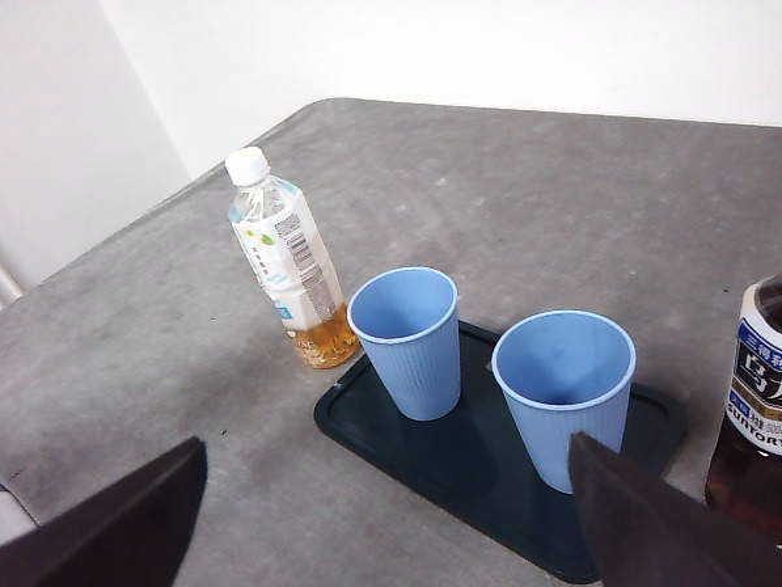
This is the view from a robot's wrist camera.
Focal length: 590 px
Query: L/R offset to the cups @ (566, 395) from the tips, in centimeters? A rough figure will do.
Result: Best guess: 13 centimeters right.
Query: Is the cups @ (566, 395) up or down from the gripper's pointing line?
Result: It's down in the gripper's frame.
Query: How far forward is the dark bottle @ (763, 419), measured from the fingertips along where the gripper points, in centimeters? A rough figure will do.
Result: Approx. 14 centimeters.
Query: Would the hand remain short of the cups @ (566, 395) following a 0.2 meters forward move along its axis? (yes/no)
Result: yes
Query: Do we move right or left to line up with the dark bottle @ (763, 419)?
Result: The answer is right.
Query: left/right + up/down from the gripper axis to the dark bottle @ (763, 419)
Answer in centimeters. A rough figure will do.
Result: You'd move 18 centimeters right and 8 centimeters down.
